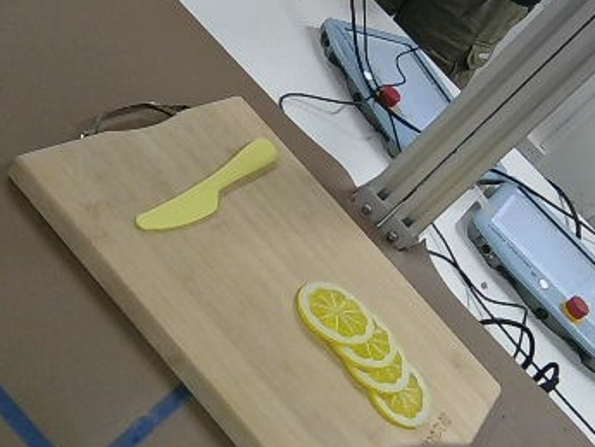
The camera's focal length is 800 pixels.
Query: From where this photo was taken, how far away is the spot at pixel (359, 50)?
A. 63 cm B. 113 cm C. 35 cm
Result: B
Query: Say whether the spot at pixel (390, 358) is located less than 81 cm from the camera that shot this.
A. No B. Yes
Result: B
Query: Where along the depth axis is the spot at pixel (90, 121), counting from the camera?
A. 58 cm B. 16 cm C. 110 cm D. 30 cm
Result: A
Query: Distance of the spot at pixel (423, 390) from the lens?
A. 33 cm B. 11 cm C. 57 cm D. 19 cm
Result: C
